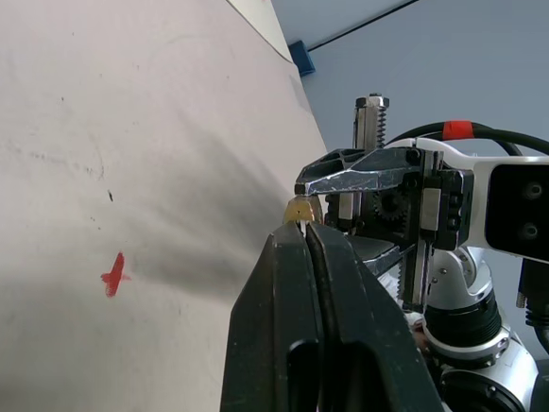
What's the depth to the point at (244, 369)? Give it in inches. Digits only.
2

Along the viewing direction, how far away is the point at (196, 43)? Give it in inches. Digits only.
10

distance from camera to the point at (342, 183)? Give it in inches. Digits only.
5

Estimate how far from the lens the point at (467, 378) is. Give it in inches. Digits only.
12

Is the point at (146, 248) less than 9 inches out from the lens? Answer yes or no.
Yes.

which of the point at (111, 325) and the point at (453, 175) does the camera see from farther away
point at (453, 175)

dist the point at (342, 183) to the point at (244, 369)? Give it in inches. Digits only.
3

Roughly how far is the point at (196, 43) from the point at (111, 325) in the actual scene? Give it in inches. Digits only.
8

